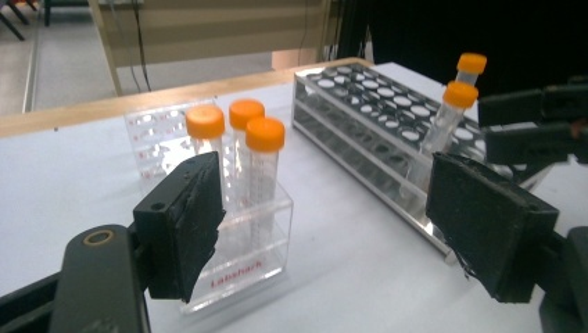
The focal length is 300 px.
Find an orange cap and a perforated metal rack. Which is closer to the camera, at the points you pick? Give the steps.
Orange cap: at (204, 117), depth ≈ 16.1 cm
Perforated metal rack: at (359, 114), depth ≈ 28.4 cm
Comparison: 16.1 < 28.4
Closer: orange cap
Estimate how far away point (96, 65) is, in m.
2.246
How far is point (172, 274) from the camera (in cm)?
7.0
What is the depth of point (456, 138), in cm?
26.2
